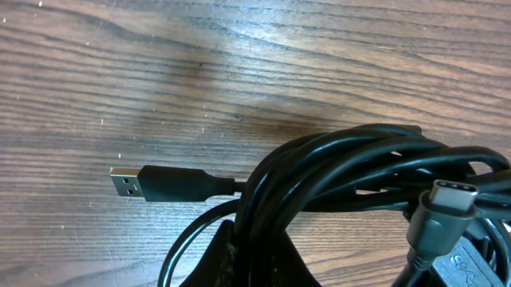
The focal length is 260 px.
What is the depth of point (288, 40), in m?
0.160
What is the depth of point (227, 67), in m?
0.158
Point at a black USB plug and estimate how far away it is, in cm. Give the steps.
Location: (169, 184)
Opposite edges: (176, 167), (176, 201)
Span in the image = 201 - 167 = 34 px
Actual span ≈ 1.6 cm
Depth = focal length · actual span / span in the image = 260 · 1.6 / 34 = 12.2 cm
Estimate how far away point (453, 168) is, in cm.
9.1
